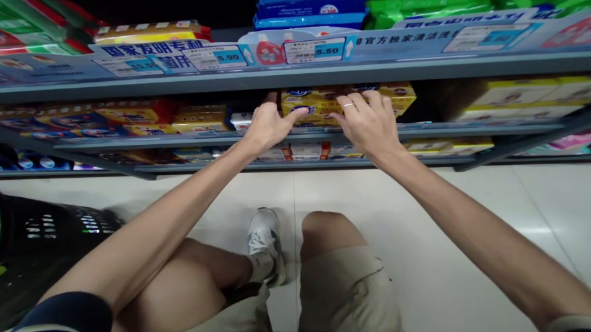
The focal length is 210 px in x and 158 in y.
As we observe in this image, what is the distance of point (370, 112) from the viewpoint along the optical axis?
298 mm

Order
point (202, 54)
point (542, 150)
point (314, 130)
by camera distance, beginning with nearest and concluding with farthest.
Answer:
point (202, 54), point (314, 130), point (542, 150)

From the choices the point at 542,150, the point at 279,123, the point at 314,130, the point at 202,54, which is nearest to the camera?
the point at 202,54

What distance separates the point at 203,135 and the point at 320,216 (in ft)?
1.173

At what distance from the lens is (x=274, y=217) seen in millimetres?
729

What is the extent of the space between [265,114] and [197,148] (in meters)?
0.380

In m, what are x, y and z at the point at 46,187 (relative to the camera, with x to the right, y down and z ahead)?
(-1.090, 0.123, 0.925)

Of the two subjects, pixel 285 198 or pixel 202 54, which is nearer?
pixel 202 54

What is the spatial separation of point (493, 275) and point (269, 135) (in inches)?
13.69

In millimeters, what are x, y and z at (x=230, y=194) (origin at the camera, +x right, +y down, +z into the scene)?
(-241, 140, 797)

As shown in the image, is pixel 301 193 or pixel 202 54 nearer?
pixel 202 54

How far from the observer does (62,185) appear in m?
0.941

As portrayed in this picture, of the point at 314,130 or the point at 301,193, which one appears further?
the point at 301,193

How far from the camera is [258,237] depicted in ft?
2.159

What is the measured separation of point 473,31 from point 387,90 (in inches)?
5.43

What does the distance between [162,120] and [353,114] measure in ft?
1.263

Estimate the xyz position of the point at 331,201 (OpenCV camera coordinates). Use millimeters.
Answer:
(127, 167, 773)

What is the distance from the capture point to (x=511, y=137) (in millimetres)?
577

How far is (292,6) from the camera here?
0.677 ft

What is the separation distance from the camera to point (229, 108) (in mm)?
440

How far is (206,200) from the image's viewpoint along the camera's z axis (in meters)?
0.266

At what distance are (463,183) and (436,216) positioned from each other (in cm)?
72.4

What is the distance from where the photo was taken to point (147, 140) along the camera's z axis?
0.498 meters
